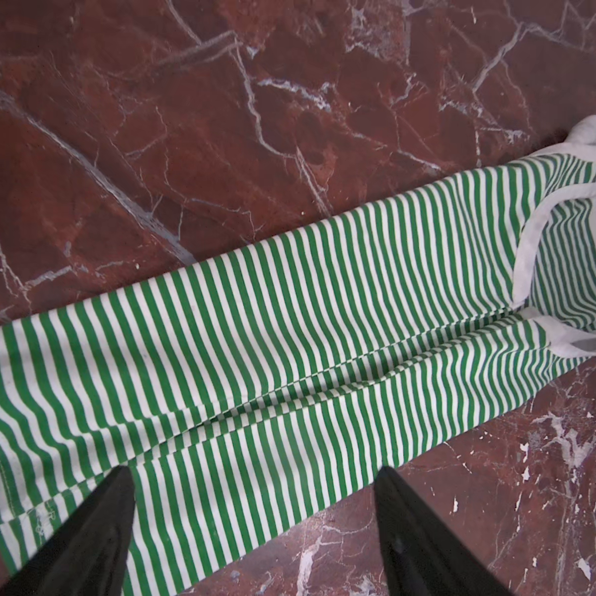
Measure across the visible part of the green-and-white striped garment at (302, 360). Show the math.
Physical span ≈ 18.1 cm
Edge pixels: (261, 242), (350, 494)
Apparent span = √((350 - 261)² + (494 - 242)²) = 267 px
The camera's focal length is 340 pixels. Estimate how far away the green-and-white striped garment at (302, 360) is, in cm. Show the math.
Distance from the camera = focal length · physical span / apparent span = 340 · 18.1 / 267 = 23.0 cm
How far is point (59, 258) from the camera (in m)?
0.197
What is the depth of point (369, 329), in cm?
24.6
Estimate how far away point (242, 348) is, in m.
0.221
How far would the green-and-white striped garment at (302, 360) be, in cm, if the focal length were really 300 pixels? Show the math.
Distance from the camera = focal length · physical span / apparent span = 300 · 18.1 / 267 = 20.3 cm
